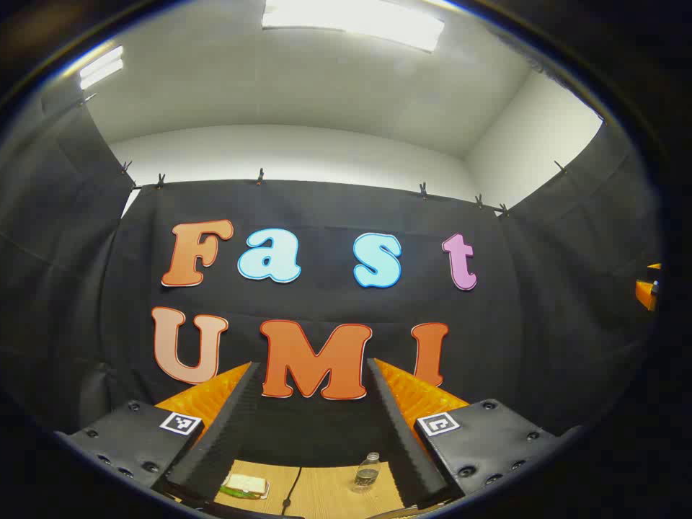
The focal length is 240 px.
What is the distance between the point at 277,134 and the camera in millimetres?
1399

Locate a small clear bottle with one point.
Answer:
[367,472]

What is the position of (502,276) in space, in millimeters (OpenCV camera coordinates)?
(579, 67, 695)

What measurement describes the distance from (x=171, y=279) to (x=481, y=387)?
1082 millimetres

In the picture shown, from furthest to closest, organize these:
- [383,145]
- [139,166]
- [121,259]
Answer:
[383,145] > [139,166] > [121,259]

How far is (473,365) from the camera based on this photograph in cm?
60.0

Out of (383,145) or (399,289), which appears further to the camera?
(383,145)

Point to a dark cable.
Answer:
[286,503]

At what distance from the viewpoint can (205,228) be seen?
558mm

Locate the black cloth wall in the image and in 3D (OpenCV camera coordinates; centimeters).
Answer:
[313,202], at (-9.2, -18.9, 63.8)

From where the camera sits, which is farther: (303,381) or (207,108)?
(207,108)

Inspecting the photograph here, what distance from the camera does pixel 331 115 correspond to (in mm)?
1524

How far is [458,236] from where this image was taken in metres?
0.675

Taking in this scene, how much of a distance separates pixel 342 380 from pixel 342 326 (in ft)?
0.546

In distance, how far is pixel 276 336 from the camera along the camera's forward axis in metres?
0.523

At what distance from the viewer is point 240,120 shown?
4.512ft

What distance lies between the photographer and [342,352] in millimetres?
544

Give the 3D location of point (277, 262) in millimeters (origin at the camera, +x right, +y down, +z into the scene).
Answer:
(-174, 10, 567)

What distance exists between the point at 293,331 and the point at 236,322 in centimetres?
14.9
